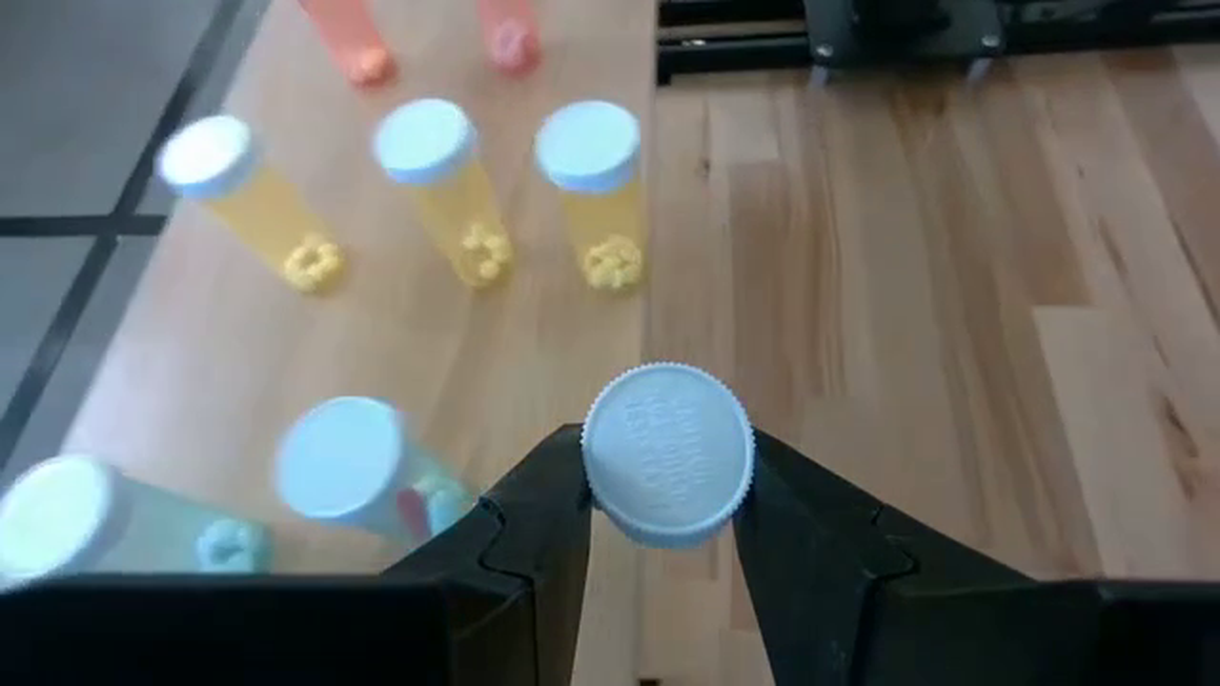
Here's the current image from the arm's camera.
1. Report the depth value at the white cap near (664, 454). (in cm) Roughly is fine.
9
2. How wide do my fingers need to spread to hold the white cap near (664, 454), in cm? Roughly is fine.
3
